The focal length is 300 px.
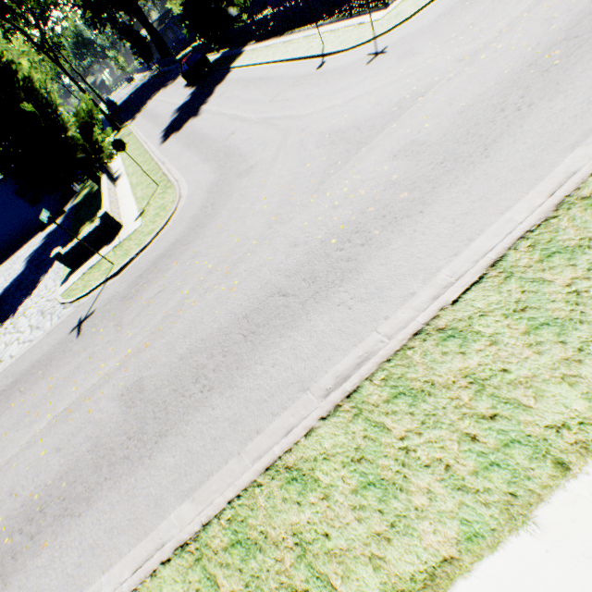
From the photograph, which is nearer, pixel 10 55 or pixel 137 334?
pixel 137 334

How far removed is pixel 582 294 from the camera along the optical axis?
338 cm

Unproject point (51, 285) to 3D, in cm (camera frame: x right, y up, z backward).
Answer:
(-1089, 47, -1318)

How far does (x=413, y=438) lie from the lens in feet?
11.0

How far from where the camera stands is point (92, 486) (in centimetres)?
536

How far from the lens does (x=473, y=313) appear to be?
12.6 ft

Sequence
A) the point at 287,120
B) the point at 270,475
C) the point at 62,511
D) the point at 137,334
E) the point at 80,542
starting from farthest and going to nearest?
the point at 287,120
the point at 137,334
the point at 62,511
the point at 80,542
the point at 270,475

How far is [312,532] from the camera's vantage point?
3.30 metres

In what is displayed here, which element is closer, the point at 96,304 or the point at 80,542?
the point at 80,542

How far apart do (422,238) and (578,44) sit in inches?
214

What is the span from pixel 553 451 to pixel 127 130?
3816 cm

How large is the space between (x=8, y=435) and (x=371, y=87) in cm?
1415

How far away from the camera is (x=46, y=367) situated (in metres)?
8.80

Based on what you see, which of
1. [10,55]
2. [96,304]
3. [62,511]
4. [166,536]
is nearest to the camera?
[166,536]

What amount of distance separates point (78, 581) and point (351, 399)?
497 centimetres

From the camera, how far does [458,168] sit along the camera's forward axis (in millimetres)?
5551

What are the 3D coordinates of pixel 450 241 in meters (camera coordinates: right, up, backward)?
(2.47, 0.87, -4.74)

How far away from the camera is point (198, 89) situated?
80.7ft

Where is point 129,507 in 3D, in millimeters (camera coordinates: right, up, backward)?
(-2656, -3381, -4734)

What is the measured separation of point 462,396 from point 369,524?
1.71 meters

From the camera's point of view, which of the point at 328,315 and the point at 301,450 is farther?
the point at 328,315

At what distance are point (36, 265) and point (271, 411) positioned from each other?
18879mm

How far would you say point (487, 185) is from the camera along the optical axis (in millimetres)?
5016
